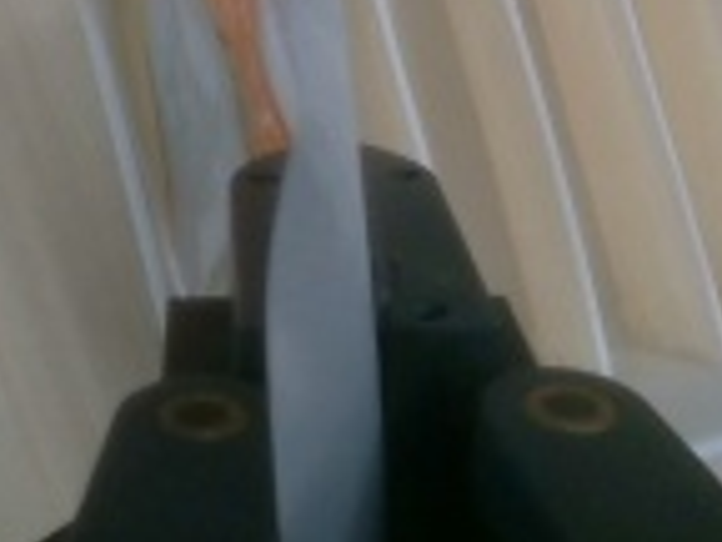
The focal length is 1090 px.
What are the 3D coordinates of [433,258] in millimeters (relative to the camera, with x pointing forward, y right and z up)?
(94, 6, 1)

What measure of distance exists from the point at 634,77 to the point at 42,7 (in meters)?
0.155

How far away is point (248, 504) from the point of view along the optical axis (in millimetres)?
67

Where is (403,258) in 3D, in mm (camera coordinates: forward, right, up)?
(93, 3, 1)

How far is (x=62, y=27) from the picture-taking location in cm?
28.8

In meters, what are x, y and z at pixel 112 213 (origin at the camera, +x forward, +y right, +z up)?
(0.294, -0.069, 0.016)

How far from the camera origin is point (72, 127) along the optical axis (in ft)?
0.955

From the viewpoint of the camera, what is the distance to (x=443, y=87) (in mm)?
300

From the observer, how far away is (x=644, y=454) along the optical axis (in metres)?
0.072

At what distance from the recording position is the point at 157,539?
6.3 cm

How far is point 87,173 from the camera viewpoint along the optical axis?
293 mm

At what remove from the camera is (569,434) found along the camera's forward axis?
0.074m

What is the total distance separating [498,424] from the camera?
0.074 metres

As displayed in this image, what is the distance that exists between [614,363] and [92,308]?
0.141m
